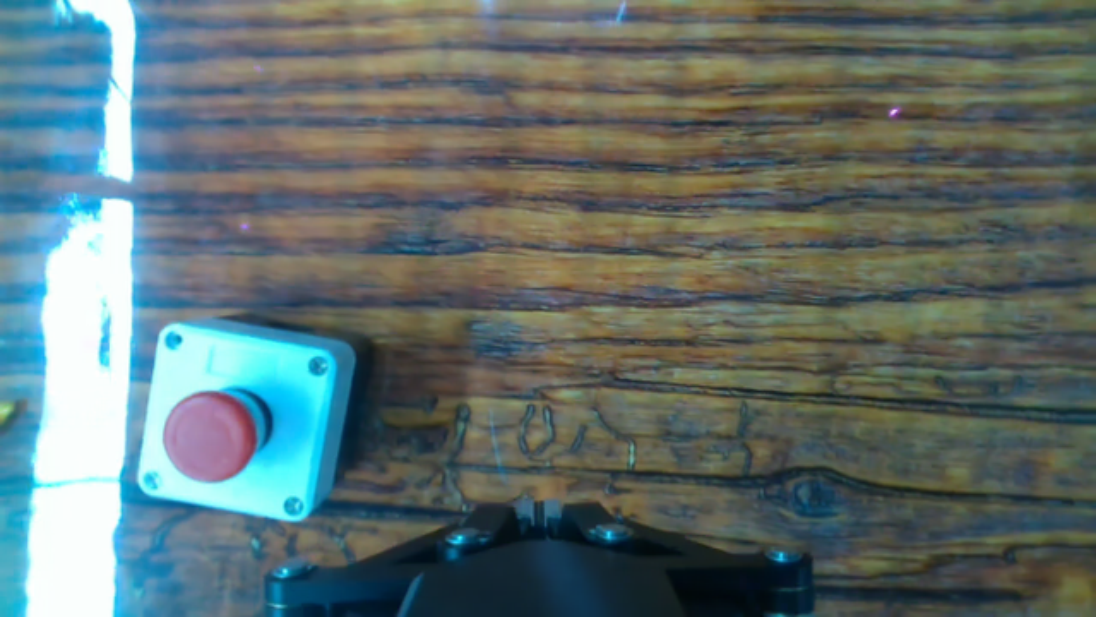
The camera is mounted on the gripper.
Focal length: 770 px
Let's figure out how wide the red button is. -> 1.3 in
